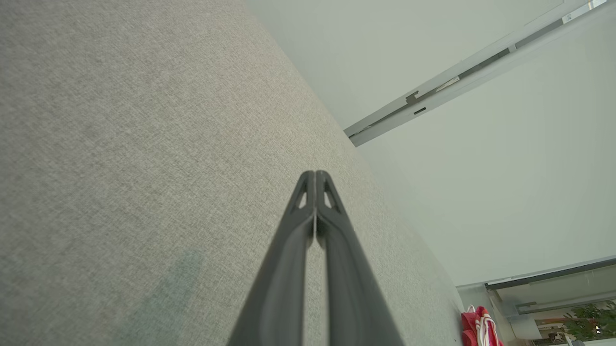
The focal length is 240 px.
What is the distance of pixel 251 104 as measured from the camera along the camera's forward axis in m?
0.250

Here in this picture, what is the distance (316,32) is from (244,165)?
54.7cm

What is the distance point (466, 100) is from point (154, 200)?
764 millimetres

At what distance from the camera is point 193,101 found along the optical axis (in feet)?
0.637

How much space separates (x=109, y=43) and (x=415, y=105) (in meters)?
0.696

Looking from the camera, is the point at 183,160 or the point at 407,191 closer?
the point at 183,160

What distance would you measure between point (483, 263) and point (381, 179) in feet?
2.145

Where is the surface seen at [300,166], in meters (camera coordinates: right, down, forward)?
(-0.009, 0.002, 0.269)

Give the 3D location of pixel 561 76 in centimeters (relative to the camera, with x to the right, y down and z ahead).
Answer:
(64.9, -22.8, 56.9)

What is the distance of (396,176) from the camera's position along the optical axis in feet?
2.719

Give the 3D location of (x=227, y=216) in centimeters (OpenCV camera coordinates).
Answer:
(-6.1, 3.8, 17.5)

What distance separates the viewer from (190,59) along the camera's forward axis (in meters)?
0.212

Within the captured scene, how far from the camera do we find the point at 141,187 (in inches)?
5.54

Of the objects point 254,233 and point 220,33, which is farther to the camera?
point 220,33

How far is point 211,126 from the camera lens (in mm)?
197

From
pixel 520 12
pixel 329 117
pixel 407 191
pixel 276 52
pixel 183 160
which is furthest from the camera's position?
pixel 407 191

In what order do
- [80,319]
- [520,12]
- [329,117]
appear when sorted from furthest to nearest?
[520,12] → [329,117] → [80,319]

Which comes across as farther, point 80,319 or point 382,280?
point 382,280

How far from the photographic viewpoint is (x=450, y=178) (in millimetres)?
792

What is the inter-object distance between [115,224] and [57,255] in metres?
0.027

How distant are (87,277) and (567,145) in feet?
3.408

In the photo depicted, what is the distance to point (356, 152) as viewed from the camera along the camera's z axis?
44.6 centimetres

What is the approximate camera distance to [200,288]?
14.4 centimetres
